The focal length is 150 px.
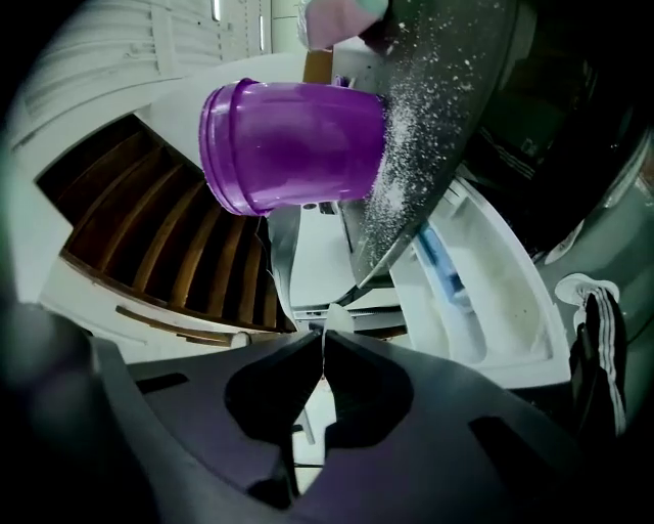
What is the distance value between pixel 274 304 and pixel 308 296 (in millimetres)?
1122

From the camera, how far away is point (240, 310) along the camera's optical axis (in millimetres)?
1204

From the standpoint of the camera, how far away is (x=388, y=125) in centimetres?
10.4

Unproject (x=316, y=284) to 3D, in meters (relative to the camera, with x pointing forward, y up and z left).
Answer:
(0.505, -0.094, 0.034)

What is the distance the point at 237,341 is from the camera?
0.622 feet

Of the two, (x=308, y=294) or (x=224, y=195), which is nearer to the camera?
(x=224, y=195)

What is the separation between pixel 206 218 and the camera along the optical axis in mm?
1185

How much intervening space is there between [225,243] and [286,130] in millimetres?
1531

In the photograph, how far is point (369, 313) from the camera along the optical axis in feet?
2.010

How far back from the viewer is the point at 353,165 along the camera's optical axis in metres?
0.137

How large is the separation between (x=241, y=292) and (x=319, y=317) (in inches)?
39.57

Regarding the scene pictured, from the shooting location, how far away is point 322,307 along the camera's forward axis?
0.580 meters

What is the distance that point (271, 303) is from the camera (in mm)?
1494

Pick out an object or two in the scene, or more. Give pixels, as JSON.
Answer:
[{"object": "drawer", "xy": [492, 298]}]

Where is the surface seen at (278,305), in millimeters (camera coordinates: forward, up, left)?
(1531, -520, 504)

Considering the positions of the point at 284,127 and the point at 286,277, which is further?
the point at 286,277

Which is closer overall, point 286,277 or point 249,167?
point 249,167

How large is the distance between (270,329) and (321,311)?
0.977 m
